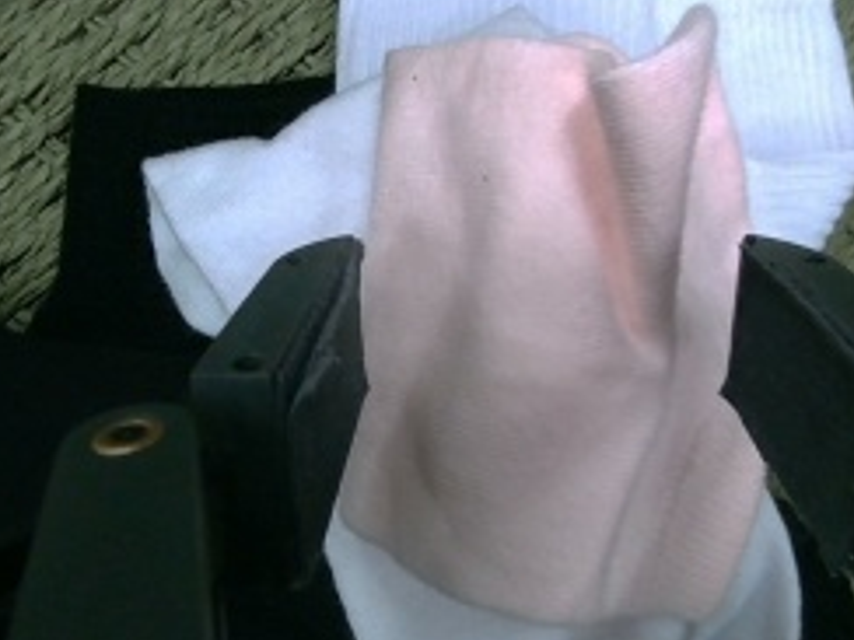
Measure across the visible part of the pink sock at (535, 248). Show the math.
True size: about 8.0 cm
Opposite edges: (523, 40), (559, 620)
Size in pixels = sqrt((559 - 523)^2 + (620 - 40)^2) = 581 px
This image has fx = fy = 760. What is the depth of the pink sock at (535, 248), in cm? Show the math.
Distance = focal length * true size / size in pixels = 760 * 8.0 / 581 = 10.5 cm
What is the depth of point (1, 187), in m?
0.157
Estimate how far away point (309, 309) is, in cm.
8.1
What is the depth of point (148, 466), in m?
0.064
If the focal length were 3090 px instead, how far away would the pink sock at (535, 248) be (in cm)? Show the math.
Distance = focal length * true size / size in pixels = 3090 * 8.0 / 581 = 42.5 cm
